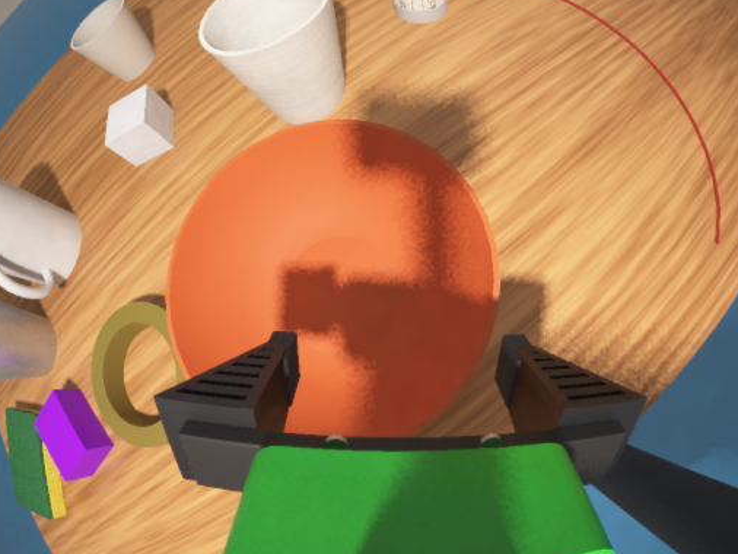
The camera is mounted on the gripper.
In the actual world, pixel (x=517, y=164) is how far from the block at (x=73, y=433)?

around 39.0 centimetres

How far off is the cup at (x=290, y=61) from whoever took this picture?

around 20.8 centimetres

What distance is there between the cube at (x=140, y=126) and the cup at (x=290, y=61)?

around 15.2 centimetres

